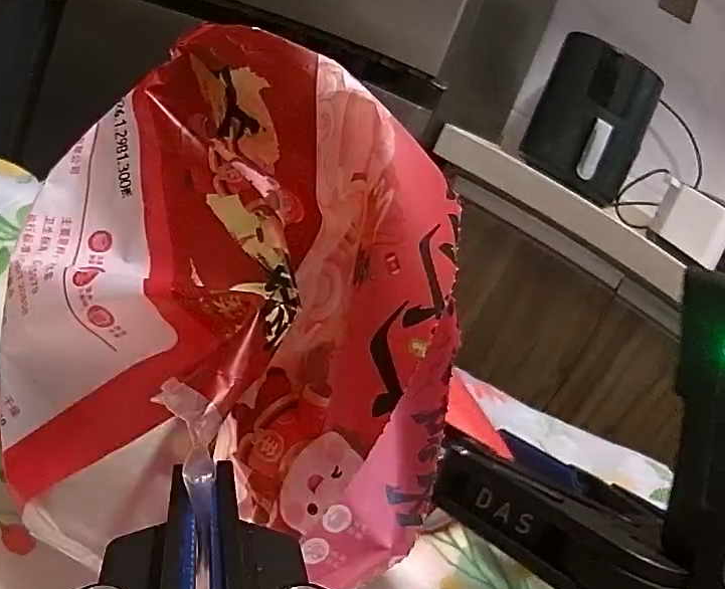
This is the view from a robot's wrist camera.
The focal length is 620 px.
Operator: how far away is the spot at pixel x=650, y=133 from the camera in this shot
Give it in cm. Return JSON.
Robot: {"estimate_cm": 127.4}
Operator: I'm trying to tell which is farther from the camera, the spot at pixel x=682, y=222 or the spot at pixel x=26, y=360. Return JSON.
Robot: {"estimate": "spot at pixel x=682, y=222"}
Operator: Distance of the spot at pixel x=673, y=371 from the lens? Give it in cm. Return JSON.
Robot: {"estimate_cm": 84.4}
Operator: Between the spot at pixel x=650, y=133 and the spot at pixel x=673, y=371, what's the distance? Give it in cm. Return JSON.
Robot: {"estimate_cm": 66.9}
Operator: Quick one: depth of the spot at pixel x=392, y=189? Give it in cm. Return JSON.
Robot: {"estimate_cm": 12.6}
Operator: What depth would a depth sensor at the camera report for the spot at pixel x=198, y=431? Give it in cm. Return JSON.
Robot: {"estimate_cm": 11.8}
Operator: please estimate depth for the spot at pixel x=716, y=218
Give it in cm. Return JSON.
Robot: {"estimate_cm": 98.8}
